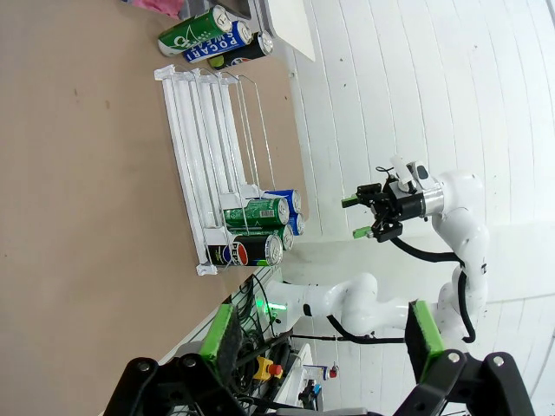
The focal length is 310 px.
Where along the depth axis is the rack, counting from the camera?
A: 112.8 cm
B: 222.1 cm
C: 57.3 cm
C
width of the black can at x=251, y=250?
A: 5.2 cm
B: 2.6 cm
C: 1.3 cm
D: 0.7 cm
A
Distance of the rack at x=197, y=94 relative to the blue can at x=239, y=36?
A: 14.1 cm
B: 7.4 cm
A
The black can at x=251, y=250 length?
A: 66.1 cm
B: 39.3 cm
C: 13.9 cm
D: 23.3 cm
C
